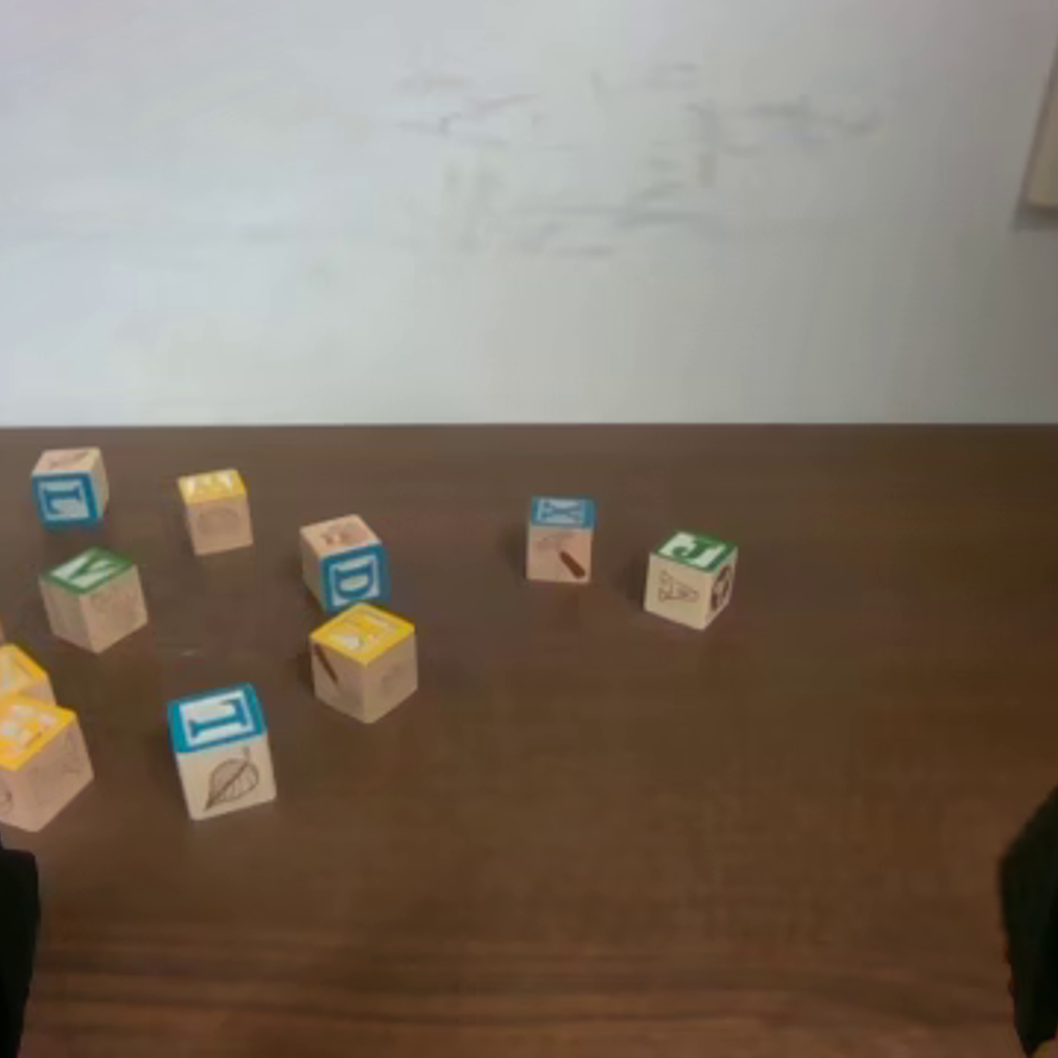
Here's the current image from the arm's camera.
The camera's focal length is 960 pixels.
> Camera-to-blue-edged cube at [69, 471] range (mm)?
About 495 millimeters.
> Measure the width of the block at [221, 736] from the image. Use mm.
About 29 millimeters.
> Would a 63 millimeters slot accommodate the blue-edged cube at [69, 471] widthwise? Return a boolean.
True
